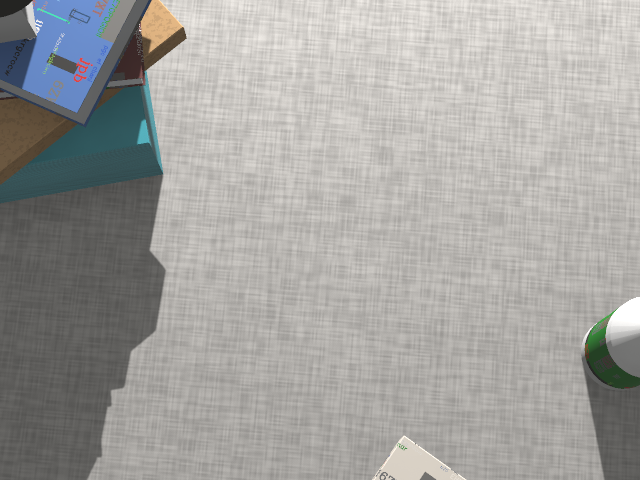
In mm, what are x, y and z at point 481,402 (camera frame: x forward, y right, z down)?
(1011, 135, 136)

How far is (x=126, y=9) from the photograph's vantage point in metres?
0.91

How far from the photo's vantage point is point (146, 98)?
1020 mm

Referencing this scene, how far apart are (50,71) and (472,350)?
414 mm

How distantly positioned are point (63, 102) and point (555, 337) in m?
0.45

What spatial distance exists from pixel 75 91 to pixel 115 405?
0.898ft

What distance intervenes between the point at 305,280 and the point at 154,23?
25.0 cm

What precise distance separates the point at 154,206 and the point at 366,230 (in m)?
0.19

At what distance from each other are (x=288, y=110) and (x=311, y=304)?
0.18 meters

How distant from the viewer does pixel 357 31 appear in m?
1.09

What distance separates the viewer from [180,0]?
3.586 ft

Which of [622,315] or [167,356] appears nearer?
[622,315]

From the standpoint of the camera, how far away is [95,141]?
0.97m

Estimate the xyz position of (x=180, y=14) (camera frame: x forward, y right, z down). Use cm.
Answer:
(109.0, -12.6, -20.4)

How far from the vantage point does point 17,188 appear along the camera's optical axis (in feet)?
3.34

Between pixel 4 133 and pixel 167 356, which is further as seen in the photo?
pixel 167 356

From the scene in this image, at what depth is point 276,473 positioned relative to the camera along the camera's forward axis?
1.00 metres

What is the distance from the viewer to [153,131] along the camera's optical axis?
103.1cm

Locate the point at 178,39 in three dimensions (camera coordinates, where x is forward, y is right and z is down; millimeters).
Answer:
(977, -115, -162)

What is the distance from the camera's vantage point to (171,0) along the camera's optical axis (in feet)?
3.59
